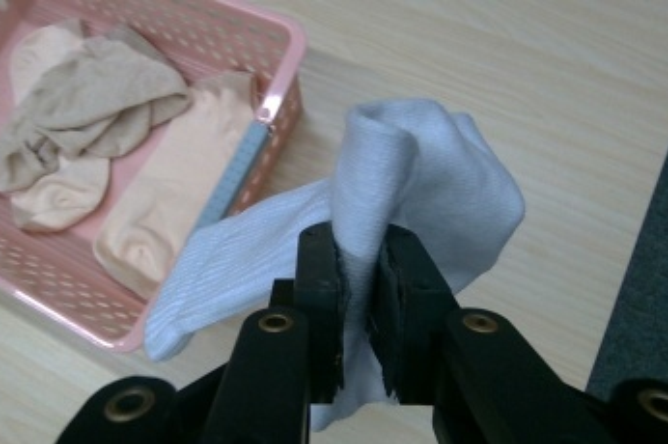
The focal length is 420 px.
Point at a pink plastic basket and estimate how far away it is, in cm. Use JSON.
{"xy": [215, 35], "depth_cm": 29.2}
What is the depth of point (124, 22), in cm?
33.7
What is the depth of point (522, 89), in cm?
31.0
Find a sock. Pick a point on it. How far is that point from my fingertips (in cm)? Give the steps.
Where the fingertips would meet: pixel (351, 255), depth ≈ 11.2 cm
Sock: pixel (155, 213), depth ≈ 31.0 cm
Forward = object depth - fingertip depth = 31.0 - 11.2 = 19.8 cm
Right of the fingertips ≈ -12.9 cm
Down from the fingertips ≈ -2.0 cm
Total distance = sqrt(forward^2 + right^2 + down^2) = sqrt(19.8^2 + (-12.9)^2 + (-2.0)^2) = 23.7 cm
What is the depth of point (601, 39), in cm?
31.3
